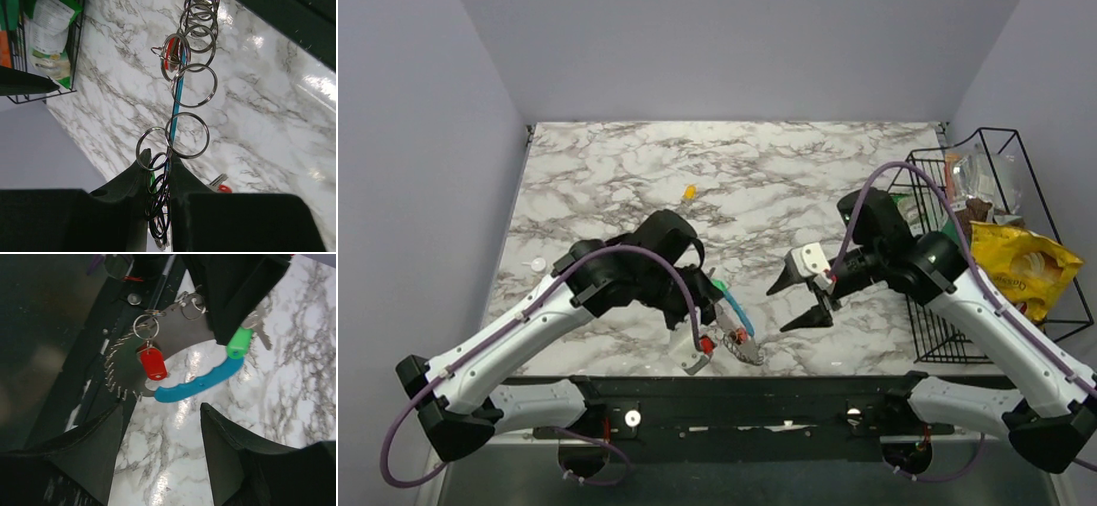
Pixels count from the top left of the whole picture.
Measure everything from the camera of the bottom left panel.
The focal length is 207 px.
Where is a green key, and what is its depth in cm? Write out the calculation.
Location: (240, 342)
Endpoints: (233, 359), (243, 328)
Size in pixels = sqrt((243 - 233)^2 + (359 - 328)^2) = 33 px
Real size: about 3.2 cm
Depth = focal length * real size / size in pixels = 207 * 3.2 / 33 = 20.1 cm
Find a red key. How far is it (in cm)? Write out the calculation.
Location: (152, 363)
Endpoints: (142, 366), (163, 359)
Size in pixels = sqrt((163 - 142)^2 + (366 - 359)^2) = 22 px
Real size: about 2.2 cm
Depth = focal length * real size / size in pixels = 207 * 2.2 / 22 = 20.7 cm
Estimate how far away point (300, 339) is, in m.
0.51
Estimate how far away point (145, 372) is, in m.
0.22
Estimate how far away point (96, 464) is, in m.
0.09
